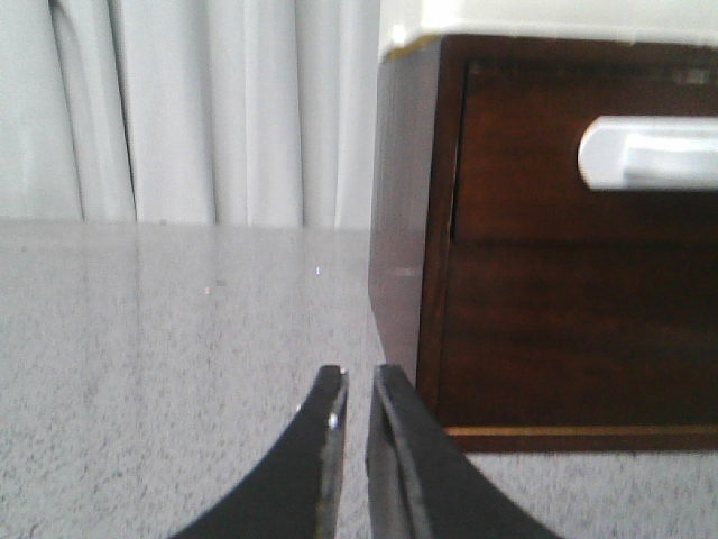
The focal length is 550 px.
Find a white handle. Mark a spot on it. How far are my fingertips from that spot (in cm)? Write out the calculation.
Where the fingertips would meet: at (357, 404), depth: about 11.6 cm
White handle: at (626, 152), depth: about 25.3 cm
Ahead = object depth - fingertip depth = 25.3 - 11.6 = 13.7 cm
Right of the fingertips: about 12.2 cm
Down from the fingertips: about -7.6 cm
Total distance = sqrt(ahead^2 + right^2 + down^2) = sqrt(13.7^2 + 12.2^2 + (-7.6)^2) = 19.9 cm
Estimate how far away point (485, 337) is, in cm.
29.2
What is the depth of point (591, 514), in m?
0.265
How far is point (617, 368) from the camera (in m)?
0.298
